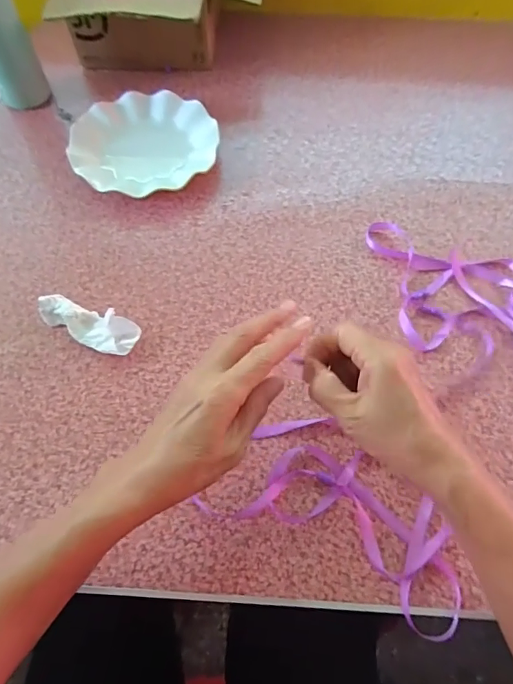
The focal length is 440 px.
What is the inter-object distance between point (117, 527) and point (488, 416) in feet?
1.099

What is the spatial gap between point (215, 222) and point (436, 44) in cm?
49.3

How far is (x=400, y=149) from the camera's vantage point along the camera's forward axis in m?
0.578

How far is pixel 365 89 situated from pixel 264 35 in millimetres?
197

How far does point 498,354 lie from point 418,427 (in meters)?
0.205

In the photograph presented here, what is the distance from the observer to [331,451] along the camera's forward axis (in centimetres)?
39.8

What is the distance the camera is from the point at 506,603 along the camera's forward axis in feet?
0.976

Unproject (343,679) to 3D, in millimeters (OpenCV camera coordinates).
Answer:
(81, 315, 413)

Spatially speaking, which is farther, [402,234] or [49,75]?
[49,75]

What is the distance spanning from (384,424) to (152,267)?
12.11 inches

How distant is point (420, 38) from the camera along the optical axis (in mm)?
697

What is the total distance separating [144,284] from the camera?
18.78 inches

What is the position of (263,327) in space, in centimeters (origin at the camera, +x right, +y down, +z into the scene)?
(0.5, -1.1, 33.4)

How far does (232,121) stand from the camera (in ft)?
1.959

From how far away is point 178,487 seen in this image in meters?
0.292

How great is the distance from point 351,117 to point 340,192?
139mm

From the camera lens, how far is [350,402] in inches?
12.27

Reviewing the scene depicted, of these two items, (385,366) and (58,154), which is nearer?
(385,366)

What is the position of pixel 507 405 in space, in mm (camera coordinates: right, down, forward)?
(237, 59, 417)

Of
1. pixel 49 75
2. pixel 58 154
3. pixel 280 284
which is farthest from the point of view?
pixel 49 75

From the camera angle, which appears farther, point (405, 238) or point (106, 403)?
point (405, 238)

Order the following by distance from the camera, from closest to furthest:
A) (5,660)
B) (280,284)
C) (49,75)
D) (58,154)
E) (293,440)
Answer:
1. (5,660)
2. (293,440)
3. (280,284)
4. (58,154)
5. (49,75)

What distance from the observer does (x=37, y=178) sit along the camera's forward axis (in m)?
0.545
